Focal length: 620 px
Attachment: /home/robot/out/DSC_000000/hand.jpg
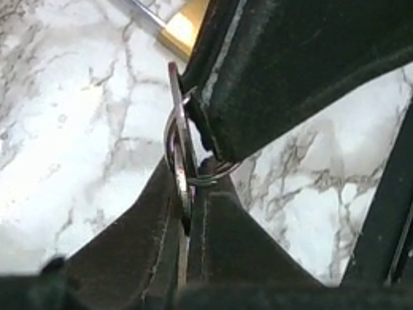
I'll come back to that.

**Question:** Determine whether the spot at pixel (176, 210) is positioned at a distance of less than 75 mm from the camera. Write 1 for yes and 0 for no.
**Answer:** 0

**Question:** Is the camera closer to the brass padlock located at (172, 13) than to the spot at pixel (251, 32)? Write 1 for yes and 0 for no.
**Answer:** 0

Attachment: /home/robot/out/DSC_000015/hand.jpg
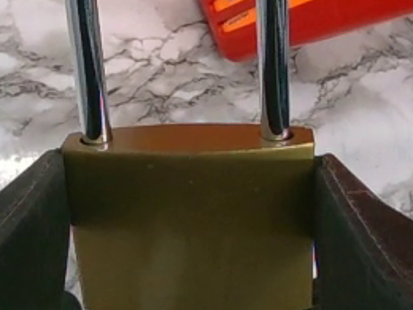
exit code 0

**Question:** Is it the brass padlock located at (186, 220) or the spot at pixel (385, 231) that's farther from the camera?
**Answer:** the brass padlock located at (186, 220)

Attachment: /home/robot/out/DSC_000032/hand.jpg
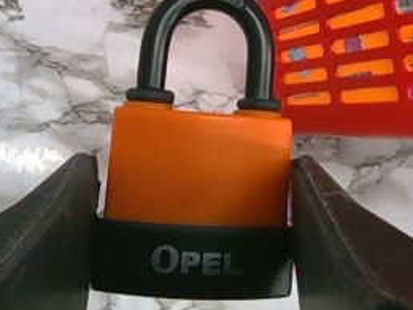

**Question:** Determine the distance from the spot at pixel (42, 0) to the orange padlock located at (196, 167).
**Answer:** approximately 219 mm

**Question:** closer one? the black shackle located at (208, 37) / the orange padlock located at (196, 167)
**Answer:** the orange padlock

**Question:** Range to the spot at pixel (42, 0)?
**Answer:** approximately 322 mm

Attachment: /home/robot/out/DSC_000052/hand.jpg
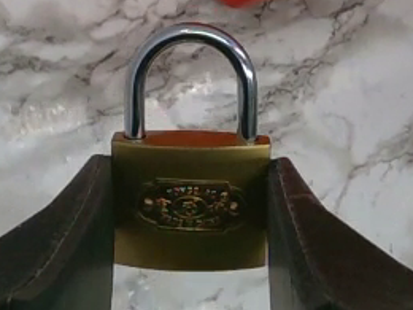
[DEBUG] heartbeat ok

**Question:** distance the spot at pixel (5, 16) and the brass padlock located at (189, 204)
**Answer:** approximately 216 mm

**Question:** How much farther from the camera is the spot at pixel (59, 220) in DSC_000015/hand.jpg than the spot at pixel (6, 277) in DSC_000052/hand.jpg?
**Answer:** 47 mm

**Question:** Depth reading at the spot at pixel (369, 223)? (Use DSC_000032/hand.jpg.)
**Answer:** approximately 101 mm

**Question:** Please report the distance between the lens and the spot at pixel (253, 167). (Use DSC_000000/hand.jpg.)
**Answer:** approximately 396 mm

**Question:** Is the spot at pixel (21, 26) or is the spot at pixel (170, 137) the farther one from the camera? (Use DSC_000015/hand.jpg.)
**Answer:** the spot at pixel (21, 26)

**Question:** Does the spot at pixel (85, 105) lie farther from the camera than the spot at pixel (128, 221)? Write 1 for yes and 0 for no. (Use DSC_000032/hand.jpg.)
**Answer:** 1

